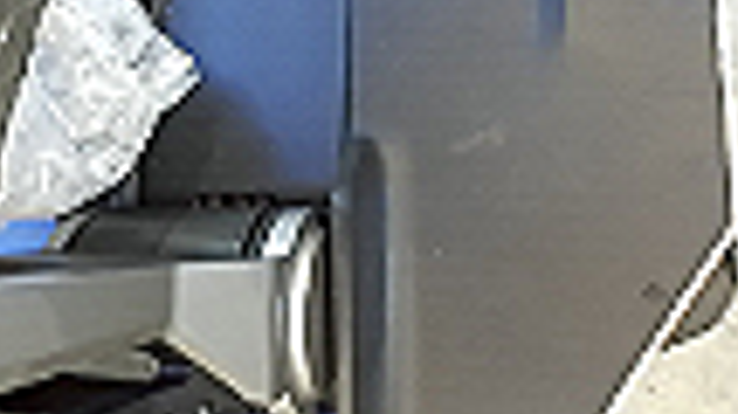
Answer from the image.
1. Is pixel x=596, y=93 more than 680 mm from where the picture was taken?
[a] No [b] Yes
[a] No
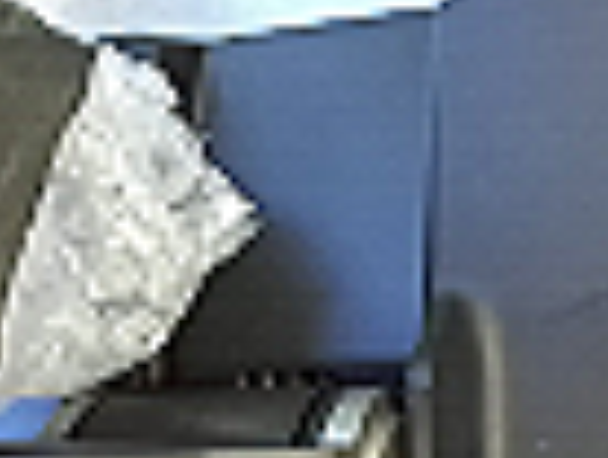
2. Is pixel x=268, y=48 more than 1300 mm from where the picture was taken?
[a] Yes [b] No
[b] No
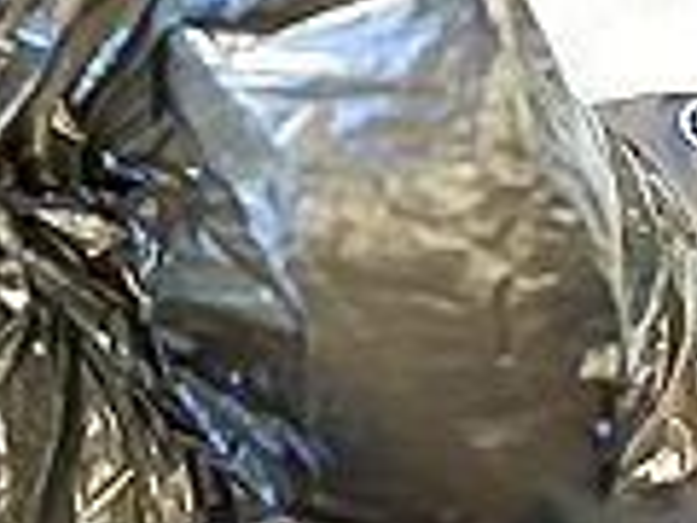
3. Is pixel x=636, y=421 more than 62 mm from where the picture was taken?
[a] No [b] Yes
[b] Yes
